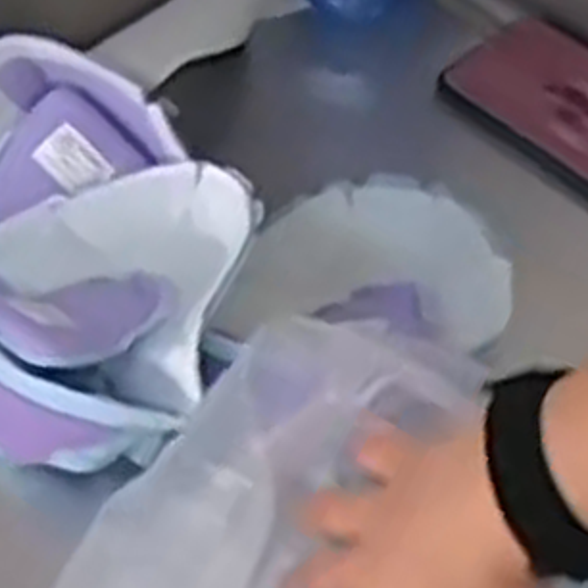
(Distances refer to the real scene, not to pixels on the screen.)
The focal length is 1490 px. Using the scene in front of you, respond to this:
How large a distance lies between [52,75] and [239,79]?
5.19 inches

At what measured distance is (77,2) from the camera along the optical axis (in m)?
0.87

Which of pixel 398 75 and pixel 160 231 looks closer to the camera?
pixel 160 231

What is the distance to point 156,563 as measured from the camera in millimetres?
514

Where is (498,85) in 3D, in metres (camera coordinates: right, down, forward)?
(0.112, -0.114, 0.808)

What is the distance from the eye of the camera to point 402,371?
564 millimetres

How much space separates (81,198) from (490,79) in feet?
0.78

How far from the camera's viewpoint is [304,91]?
0.84 meters

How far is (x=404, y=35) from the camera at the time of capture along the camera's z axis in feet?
2.78

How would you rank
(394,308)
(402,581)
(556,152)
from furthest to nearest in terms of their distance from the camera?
(556,152)
(394,308)
(402,581)

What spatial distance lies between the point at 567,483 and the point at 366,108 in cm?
41.5

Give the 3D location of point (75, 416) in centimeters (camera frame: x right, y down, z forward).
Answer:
(-9.0, 5.0, 63.3)

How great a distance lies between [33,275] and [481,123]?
0.828ft

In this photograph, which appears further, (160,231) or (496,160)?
(496,160)

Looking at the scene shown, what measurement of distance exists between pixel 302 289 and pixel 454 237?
0.259 ft

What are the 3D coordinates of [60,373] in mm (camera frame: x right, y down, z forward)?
(-98, 33, 636)

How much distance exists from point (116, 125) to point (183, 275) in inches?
3.56

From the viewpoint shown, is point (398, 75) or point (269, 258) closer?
point (269, 258)

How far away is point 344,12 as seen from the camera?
860mm

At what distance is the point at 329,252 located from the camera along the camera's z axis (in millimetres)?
740

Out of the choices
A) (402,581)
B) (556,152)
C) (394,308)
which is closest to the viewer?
(402,581)

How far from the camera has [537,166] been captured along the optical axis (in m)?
0.78

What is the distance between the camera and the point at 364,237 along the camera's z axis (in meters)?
0.74
